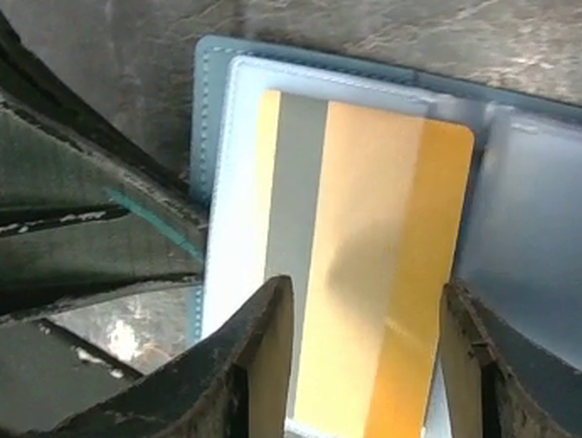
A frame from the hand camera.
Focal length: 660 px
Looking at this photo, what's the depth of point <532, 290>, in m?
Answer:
~0.138m
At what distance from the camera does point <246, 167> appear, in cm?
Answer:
~17.0cm
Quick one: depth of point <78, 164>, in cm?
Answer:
~16.9cm
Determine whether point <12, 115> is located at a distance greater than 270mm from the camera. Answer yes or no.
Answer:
No
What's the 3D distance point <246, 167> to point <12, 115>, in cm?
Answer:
~5.4cm
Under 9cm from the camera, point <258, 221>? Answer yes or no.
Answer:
No
